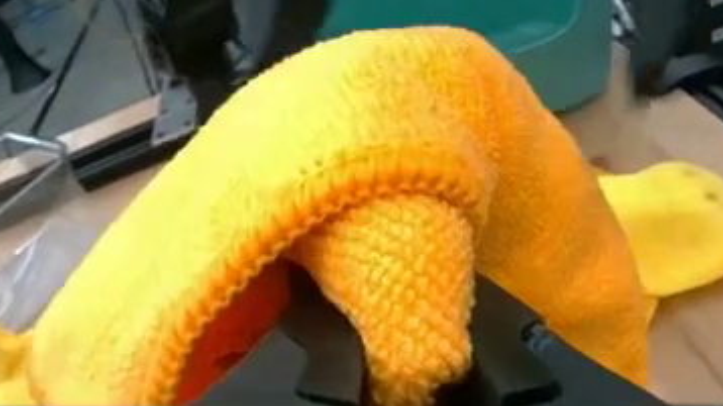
[INFO] farther from lens, the surface at (374, 168) or the surface at (3, 81): the surface at (3, 81)
[INFO] nearer the camera, the surface at (164, 241) or the surface at (542, 71): the surface at (164, 241)
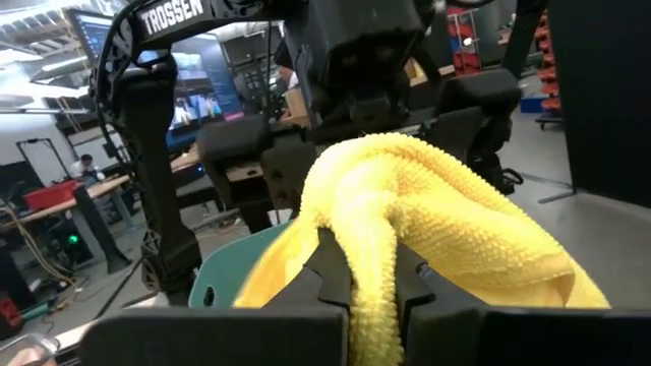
[INFO] farther from lens, the surface at (72, 241) or the surface at (592, 151): the surface at (72, 241)
[INFO] nearer the camera, the surface at (54, 271) or the surface at (40, 350): the surface at (40, 350)
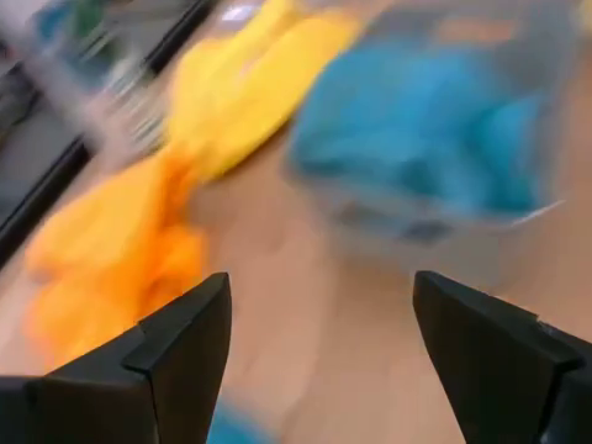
[INFO] farther from lens, the surface at (470, 255) or the surface at (202, 95): the surface at (202, 95)
[INFO] nearer the camera, the surface at (270, 79) or the surface at (174, 271): the surface at (174, 271)
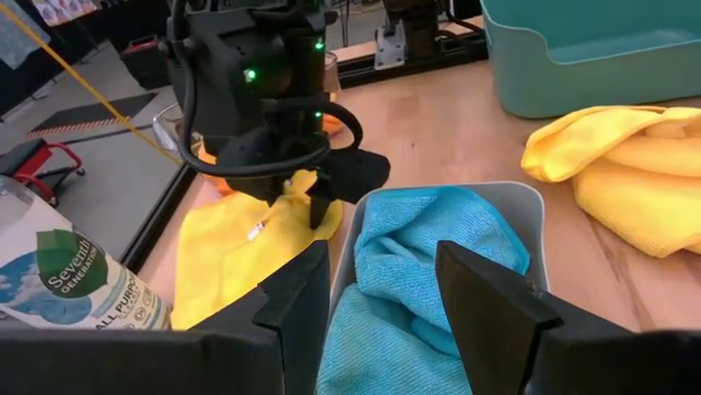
[INFO] farther from lens, the surface at (50, 170) or the surface at (55, 82): the surface at (55, 82)
[INFO] nearer the camera, the surface at (144, 247) or the surface at (478, 203): the surface at (478, 203)
